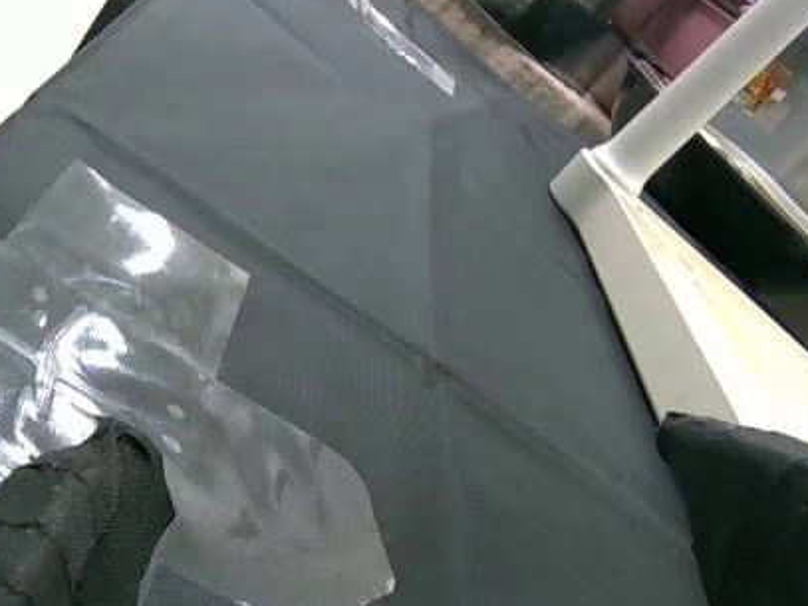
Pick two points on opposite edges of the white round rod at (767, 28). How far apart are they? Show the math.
Real span ≈ 3.3 cm
Opposite edges: (750, 10), (784, 46)
Apparent span = √((784 − 750)² + (46 − 10)²) = 50 px
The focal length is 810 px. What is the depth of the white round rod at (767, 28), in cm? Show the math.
Distance = focal length × real span ÷ apparent span = 810 × 3.3 ÷ 50 = 53.5 cm
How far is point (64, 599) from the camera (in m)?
0.07
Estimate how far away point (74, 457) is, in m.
0.09
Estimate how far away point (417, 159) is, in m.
0.41
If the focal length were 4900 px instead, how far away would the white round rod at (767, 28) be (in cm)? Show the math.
Distance = focal length × real span ÷ apparent span = 4900 × 3.3 ÷ 50 = 323.4 cm
